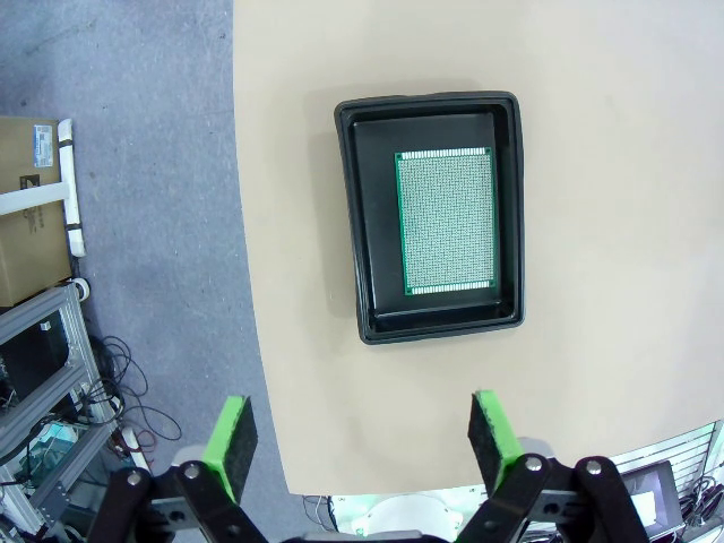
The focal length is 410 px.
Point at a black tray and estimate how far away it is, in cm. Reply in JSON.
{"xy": [377, 226], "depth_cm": 33.0}
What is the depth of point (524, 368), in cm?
37.3
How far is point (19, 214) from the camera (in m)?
0.93
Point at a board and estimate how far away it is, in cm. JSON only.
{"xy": [447, 222], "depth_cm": 32.9}
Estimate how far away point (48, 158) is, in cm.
104.5
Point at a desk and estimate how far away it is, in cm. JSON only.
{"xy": [611, 136], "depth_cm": 30.8}
